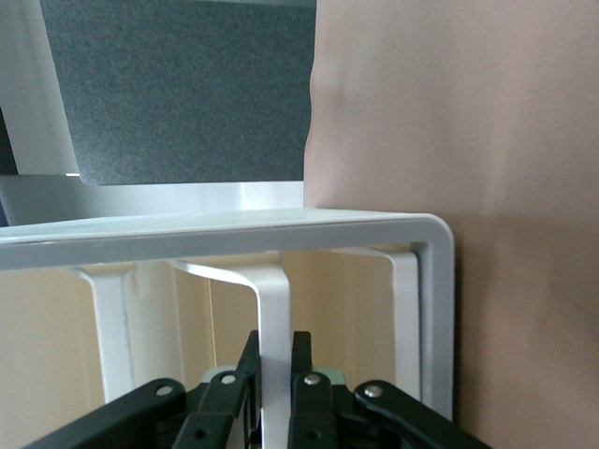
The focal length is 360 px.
Operator: between the spot at column 146, row 267 and the spot at column 169, row 394 which is further from camera
Robot: The spot at column 146, row 267
Operator: Am I right that the spot at column 526, row 43 is closer to the camera than the spot at column 448, row 133, or not? Yes or no?
Robot: Yes
Operator: Distance from camera to the spot at column 320, row 413: does it exceed 5 centimetres? Yes or no?
Robot: Yes
Operator: Please report the distance between the lens and the spot at column 234, row 271. Round it.
Robot: Around 15 centimetres
Operator: Estimate depth: the spot at column 177, row 409. Round it.
Robot: Around 11 centimetres
